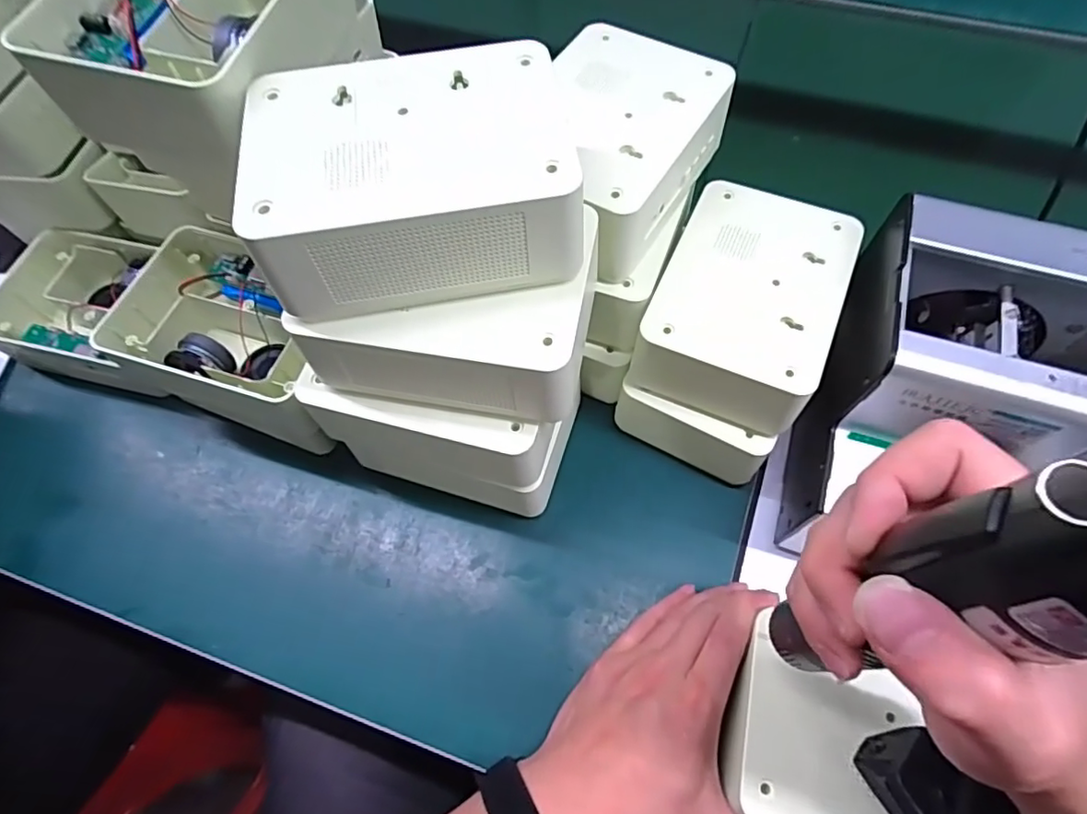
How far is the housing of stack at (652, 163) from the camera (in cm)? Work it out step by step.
Edge pixels: (614, 26), (614, 282)
Actual size ~ 15.5 cm
Apparent size = 282 - 26 = 256 px
Focal length ~ 580 px
Distance = focal length * actual size / apparent size = 580 * 15.5 / 256 = 35.1 cm
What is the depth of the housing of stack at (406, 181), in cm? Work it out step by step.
Edge pixels: (236, 181), (583, 181)
Actual size ~ 15.9 cm
Apparent size = 583 - 236 = 347 px
Distance = focal length * actual size / apparent size = 580 * 15.9 / 347 = 26.6 cm
